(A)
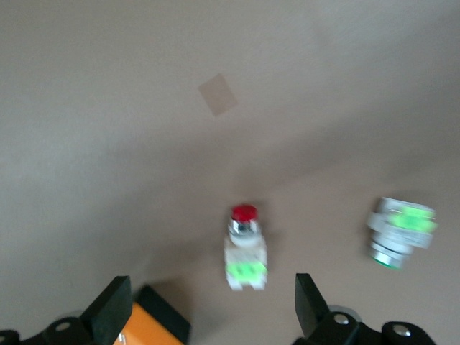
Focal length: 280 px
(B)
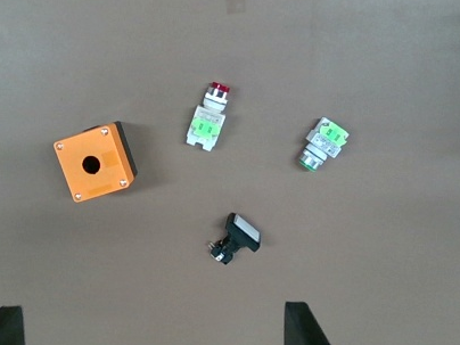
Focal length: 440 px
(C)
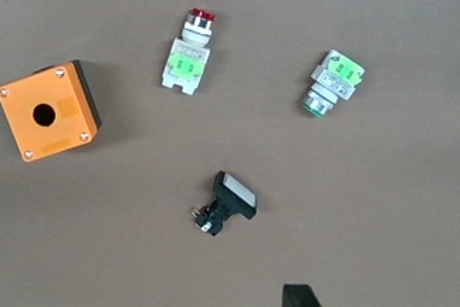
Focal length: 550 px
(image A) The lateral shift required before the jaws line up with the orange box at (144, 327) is 0.07 meters left.
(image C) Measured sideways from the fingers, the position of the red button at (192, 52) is 0.04 meters right.
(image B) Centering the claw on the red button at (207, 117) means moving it 0.04 meters right and 0.06 meters up.
